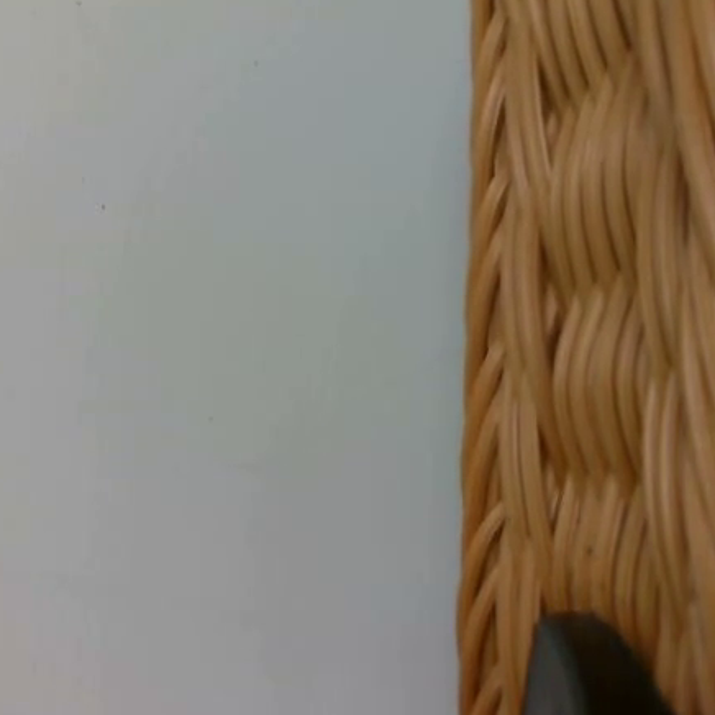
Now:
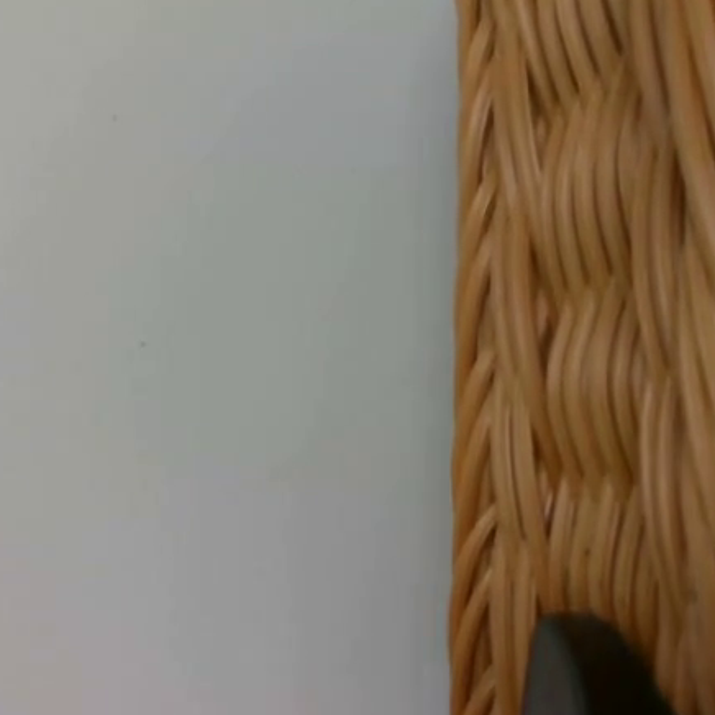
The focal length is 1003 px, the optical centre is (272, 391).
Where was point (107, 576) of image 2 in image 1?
[74, 417]
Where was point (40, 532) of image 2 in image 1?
[13, 373]
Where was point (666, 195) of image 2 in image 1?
moved
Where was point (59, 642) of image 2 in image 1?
[31, 472]
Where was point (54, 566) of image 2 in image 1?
[26, 405]
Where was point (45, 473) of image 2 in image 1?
[17, 322]
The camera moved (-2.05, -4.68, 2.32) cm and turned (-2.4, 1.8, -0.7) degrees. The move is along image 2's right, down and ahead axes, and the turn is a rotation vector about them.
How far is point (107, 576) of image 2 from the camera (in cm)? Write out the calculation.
Match in image 1: (74, 417)
Lens distortion: small
Corrected for the turn = (74, 417) rotated by (2.4, -1.8, 0.7) degrees = (41, 372)
Parallax in y = 372 − 576 = -204 px
Pixels from centre = 372 − 391 = -19 px
Depth = (focal length × move down − pixels from centre × move ahead) ÷ parallax = (1003 × (-4.68) − (-19) × 2.32) ÷ (-204) = (-4694.04 − (-44.08)) ÷ (-204) = -4649.96 ÷ (-204) = 22.8 cm
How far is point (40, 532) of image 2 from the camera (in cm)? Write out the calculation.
Match in image 1: (13, 373)
Lens distortion: small
Corrected for the turn = (13, 373) rotated by (2.4, -1.8, 0.7) degrees = (-21, 327)
Parallax in y = 327 − 532 = -205 px
Pixels from centre = 327 − 391 = -64 px
Depth = (focal length × move down − pixels from centre × move ahead) ÷ parallax = (1003 × (-4.68) − (-64) × 2.32) ÷ (-205) = (-4694.04 − (-148.48)) ÷ (-205) = -4545.56 ÷ (-205) = 22.2 cm
